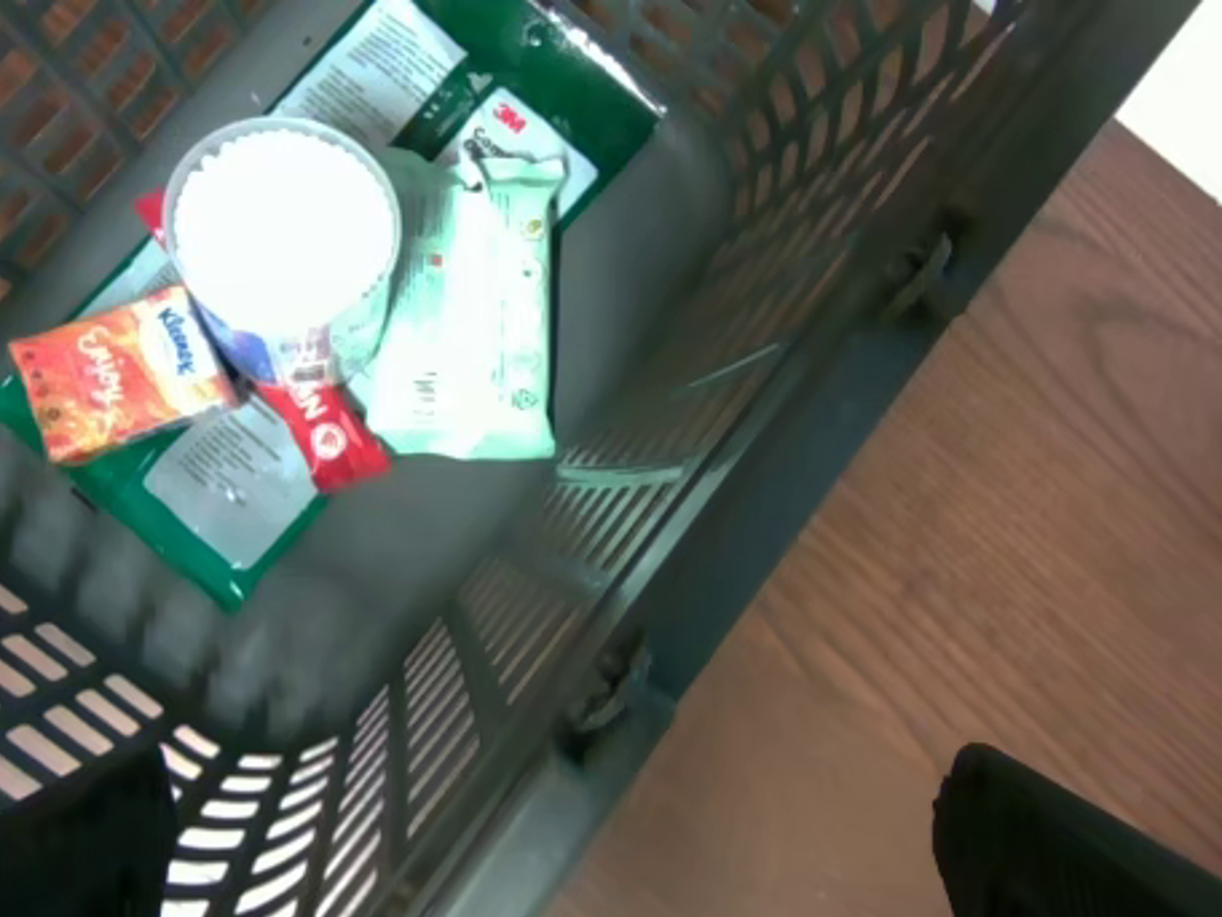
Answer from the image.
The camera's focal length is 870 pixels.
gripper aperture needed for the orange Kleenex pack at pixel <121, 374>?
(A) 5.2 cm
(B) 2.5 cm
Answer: A
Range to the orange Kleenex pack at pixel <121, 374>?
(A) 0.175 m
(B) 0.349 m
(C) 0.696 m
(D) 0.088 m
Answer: B
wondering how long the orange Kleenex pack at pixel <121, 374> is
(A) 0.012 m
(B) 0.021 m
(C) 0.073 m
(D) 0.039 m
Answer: C
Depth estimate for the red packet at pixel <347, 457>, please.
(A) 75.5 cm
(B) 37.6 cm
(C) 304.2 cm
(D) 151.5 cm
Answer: B
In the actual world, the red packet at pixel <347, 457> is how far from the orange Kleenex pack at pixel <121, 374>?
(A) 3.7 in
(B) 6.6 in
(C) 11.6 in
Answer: A
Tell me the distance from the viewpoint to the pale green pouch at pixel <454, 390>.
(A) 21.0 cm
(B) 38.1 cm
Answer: B
